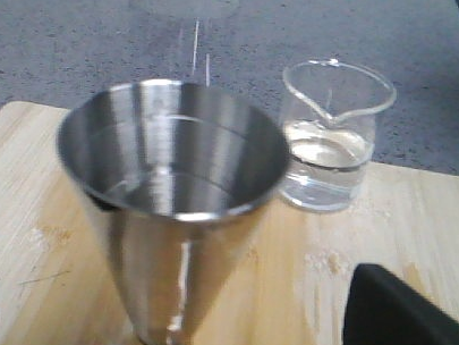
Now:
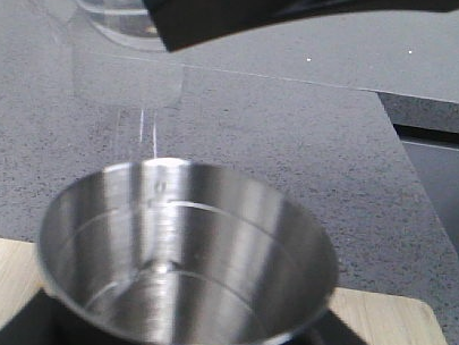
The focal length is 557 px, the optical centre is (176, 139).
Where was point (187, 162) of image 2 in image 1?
moved
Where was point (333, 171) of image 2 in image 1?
[396, 65]
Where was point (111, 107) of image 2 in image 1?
[162, 0]
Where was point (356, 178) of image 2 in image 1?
[421, 72]
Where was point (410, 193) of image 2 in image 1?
out of view
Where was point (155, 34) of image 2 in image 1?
moved
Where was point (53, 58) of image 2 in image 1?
out of view
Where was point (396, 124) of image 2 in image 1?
out of view
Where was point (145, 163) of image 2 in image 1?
moved
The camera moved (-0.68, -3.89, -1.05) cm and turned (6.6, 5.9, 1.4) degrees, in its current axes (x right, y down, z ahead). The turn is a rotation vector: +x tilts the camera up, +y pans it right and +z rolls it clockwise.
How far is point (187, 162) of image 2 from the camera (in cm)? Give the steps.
Match in image 1: it moved, so can't triangulate
Depth by eye: about 10.7 cm
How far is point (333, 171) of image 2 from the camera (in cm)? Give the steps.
Match in image 1: (396, 65)
Lens distortion: small
Corrected for the turn = (396, 65) rotated by (-6.6, -5.9, -1.4) degrees = (329, 127)
Shift in y = 127 - 171 = -44 px
Pixels from centre = 127 - 139 = -12 px
Depth = (focal length * move down - pixels from centre * move ahead) / shift = (557 * (-3.89) - (-12) * (-1.05)) / (-44) = (-2166.73 - 12.6) / (-44) = -2179.33 / (-44) = 49.5 cm
